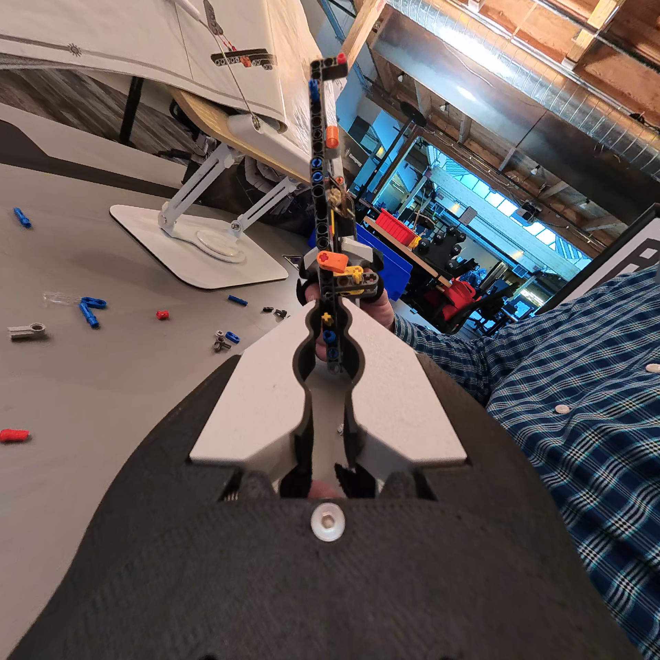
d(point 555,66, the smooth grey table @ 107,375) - 448 cm.
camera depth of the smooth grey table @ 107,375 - 19 cm.
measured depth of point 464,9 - 294 cm.
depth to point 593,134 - 288 cm.
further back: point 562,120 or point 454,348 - Point 562,120.
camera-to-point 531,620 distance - 4 cm.
